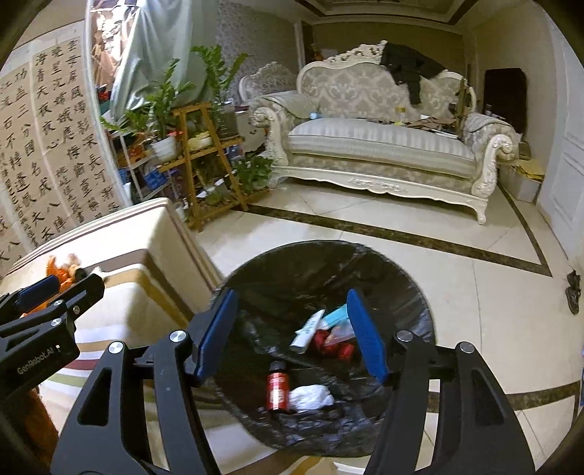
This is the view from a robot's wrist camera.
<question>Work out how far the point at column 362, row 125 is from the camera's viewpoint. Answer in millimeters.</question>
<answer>1262 mm</answer>
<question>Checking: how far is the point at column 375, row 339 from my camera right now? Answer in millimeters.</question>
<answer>75 mm</answer>
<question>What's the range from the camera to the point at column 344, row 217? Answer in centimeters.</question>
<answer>132.7 cm</answer>
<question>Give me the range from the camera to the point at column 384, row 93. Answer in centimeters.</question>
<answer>144.2 cm</answer>
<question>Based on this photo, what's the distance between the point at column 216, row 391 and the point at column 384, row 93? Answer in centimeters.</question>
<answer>199.3 cm</answer>
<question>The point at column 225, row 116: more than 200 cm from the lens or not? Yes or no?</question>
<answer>No</answer>
